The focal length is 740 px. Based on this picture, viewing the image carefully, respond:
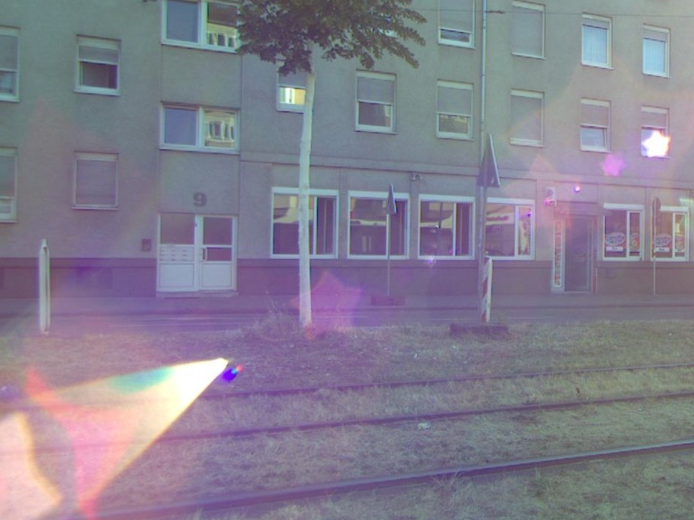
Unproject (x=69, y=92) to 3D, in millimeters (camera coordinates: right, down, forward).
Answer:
(-6500, -3879, 18910)

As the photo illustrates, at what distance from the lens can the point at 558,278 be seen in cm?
2331

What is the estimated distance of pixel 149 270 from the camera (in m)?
19.6

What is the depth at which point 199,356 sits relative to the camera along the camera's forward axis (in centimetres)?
864

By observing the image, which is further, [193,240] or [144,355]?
[193,240]

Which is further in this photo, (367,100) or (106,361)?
(367,100)

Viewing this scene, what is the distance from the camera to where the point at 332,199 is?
2098cm

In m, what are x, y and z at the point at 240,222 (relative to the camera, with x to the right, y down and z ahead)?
(-2.71, -0.96, 20.15)

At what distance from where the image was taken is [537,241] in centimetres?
2271

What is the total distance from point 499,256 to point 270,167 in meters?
7.38

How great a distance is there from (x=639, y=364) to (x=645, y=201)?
1740 cm

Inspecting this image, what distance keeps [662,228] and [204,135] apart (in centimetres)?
1573

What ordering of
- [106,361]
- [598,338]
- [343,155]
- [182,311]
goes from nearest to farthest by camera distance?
[106,361] → [598,338] → [182,311] → [343,155]

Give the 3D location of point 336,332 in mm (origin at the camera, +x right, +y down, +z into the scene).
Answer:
(-106, 921, 9926)

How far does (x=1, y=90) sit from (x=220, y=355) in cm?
1287

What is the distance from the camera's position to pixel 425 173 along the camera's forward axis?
21.7m

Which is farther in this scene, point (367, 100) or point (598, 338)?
point (367, 100)

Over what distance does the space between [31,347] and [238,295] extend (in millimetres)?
9665

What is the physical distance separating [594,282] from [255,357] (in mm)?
17376

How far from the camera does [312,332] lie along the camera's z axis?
32.2 feet

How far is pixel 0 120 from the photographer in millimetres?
18537

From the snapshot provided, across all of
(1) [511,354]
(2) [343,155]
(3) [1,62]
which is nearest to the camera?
(1) [511,354]

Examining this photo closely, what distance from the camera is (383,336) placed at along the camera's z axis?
1021 cm
